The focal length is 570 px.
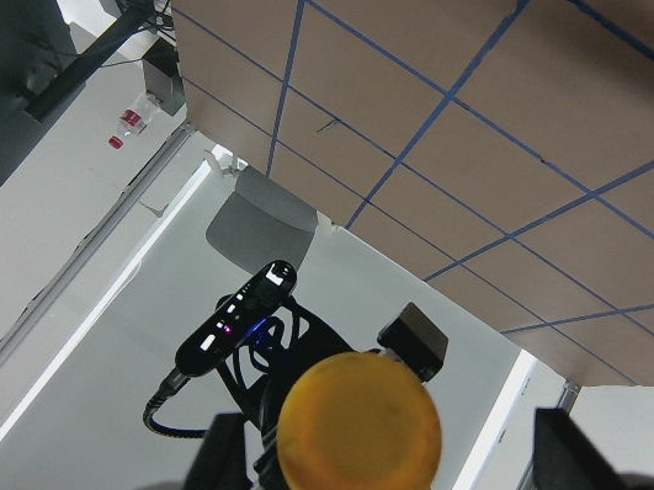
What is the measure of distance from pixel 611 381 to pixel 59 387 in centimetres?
188.6

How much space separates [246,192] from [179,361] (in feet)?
6.233

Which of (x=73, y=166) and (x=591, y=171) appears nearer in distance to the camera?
(x=591, y=171)

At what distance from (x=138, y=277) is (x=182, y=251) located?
0.194 metres

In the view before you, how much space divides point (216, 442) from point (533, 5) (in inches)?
22.31

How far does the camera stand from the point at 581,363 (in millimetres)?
1323

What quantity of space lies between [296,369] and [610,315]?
2.991 feet

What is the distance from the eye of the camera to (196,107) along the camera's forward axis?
132.9cm

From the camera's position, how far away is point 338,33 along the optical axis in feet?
2.574

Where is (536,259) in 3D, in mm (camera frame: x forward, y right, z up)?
(1019, 379, -26)

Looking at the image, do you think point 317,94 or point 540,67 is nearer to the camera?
point 540,67

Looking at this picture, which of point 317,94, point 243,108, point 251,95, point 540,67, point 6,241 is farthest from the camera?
point 6,241

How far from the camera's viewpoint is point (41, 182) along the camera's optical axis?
241.6cm

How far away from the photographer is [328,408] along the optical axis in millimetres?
172

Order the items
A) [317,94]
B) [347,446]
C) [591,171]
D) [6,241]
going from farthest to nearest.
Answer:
[6,241] → [317,94] → [591,171] → [347,446]

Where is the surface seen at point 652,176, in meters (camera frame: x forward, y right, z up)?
(0.672, 0.394, 0.083)

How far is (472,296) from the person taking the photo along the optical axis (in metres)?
1.348

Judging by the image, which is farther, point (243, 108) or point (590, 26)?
point (243, 108)

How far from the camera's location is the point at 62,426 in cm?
216.7

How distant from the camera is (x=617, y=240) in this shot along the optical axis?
0.826 metres

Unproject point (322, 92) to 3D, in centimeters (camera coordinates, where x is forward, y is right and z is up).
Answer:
(94.5, -0.8, 25.5)

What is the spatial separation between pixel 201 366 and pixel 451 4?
0.486 meters

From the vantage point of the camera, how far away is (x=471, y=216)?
3.341 feet
